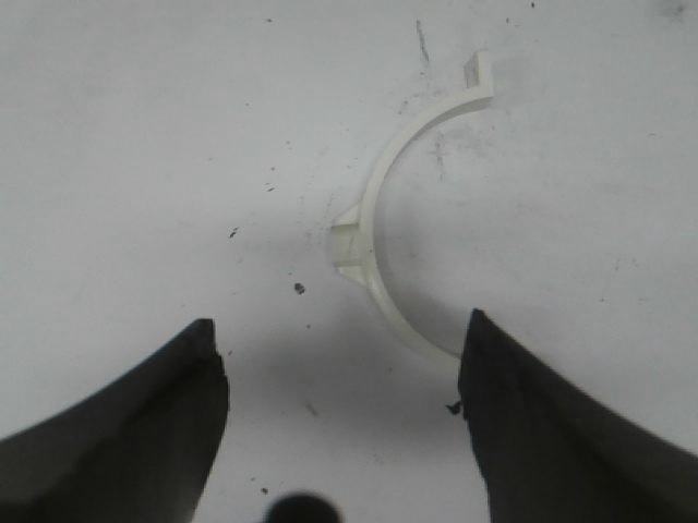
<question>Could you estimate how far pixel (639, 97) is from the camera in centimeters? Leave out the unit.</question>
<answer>24.1</answer>
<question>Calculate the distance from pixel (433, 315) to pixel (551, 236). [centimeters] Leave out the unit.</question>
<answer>6.2</answer>
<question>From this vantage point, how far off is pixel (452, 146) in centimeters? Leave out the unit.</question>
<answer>23.9</answer>
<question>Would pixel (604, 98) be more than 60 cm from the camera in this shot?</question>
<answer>no</answer>
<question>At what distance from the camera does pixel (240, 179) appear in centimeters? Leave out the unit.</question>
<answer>23.8</answer>
